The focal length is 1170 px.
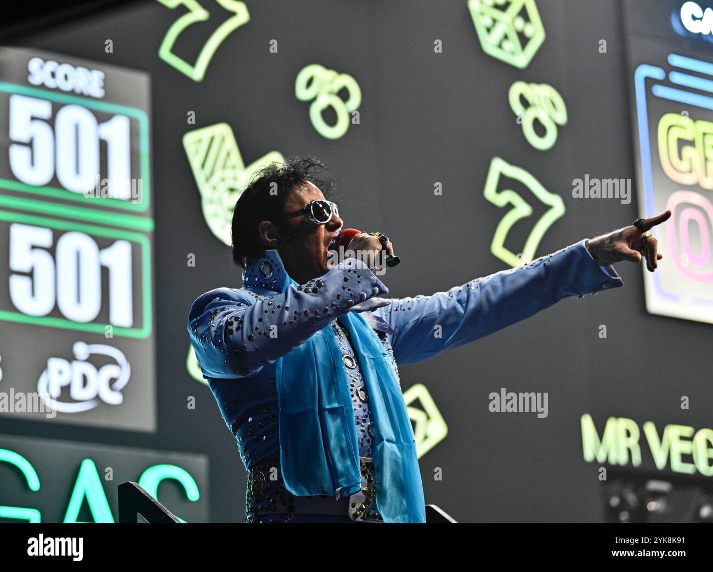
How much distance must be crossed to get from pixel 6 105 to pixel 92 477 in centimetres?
150

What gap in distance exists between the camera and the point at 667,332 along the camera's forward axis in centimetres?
613

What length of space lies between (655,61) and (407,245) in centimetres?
178

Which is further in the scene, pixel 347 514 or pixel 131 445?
pixel 131 445

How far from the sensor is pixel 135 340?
4.75 m

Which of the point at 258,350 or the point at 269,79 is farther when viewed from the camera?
the point at 269,79

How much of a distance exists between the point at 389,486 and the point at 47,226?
2683 millimetres

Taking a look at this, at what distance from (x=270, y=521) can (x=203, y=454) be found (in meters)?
2.60

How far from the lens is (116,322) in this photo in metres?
4.71

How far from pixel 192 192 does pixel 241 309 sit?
9.07 ft

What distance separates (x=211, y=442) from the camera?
4.90m

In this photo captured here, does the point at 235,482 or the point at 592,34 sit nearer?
the point at 235,482

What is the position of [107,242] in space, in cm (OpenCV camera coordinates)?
(-101, -18, 475)

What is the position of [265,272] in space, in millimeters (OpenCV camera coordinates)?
(-200, -30, 2576)

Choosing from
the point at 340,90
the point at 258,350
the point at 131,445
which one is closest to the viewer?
the point at 258,350

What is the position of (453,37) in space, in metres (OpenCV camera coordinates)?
(0.51, -1.30, 6.11)

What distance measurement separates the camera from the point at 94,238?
186 inches

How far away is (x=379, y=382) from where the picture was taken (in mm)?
2467

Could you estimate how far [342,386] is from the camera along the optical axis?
7.90ft

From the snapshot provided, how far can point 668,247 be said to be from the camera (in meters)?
5.95

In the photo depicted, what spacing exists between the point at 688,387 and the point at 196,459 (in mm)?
2794

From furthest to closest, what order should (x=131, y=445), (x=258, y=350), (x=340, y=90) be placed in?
(x=340, y=90) > (x=131, y=445) > (x=258, y=350)

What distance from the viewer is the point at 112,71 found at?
4945mm
